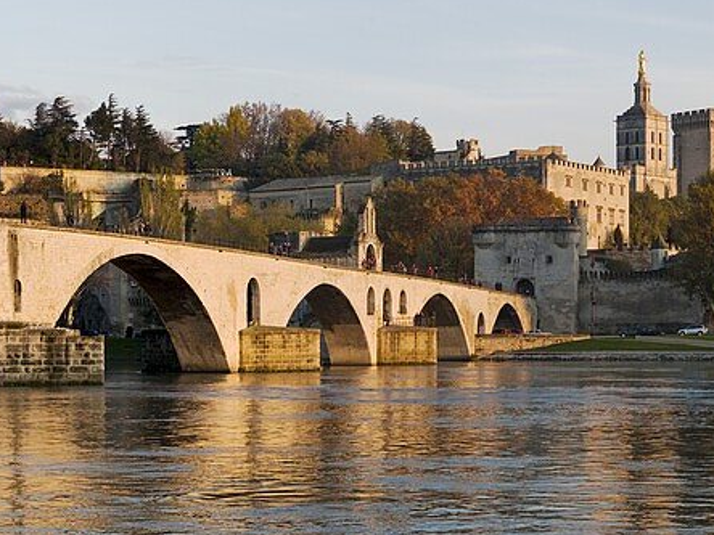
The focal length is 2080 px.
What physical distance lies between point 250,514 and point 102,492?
3.19m

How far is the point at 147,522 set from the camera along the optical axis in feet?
72.5

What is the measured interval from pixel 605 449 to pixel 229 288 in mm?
37200

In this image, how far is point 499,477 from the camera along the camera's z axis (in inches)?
1078

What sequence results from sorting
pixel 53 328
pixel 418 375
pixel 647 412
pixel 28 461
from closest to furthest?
pixel 28 461, pixel 647 412, pixel 53 328, pixel 418 375

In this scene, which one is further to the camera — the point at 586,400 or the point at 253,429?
the point at 586,400

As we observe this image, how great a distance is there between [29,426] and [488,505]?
15.5m

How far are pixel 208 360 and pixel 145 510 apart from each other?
153 feet

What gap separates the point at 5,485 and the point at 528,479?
6.71 meters

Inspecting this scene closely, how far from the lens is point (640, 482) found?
87.2 ft

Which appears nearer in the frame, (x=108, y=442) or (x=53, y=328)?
(x=108, y=442)

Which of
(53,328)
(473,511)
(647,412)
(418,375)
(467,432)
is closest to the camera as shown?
(473,511)

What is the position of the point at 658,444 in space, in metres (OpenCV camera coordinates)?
(4.95, 2.90, 33.94)

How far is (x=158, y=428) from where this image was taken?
38284mm

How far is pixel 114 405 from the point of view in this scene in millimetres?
46195

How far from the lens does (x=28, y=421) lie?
3884 centimetres

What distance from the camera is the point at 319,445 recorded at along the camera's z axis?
33545mm

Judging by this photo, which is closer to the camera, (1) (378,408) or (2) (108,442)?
(2) (108,442)

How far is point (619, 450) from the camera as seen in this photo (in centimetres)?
3240

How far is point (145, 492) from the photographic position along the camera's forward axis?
25.4m

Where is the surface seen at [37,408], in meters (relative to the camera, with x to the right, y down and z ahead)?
(-6.59, 2.93, 43.21)

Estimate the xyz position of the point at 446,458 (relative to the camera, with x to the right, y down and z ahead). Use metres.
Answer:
(1.33, 2.84, 30.80)

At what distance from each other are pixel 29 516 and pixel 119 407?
905 inches
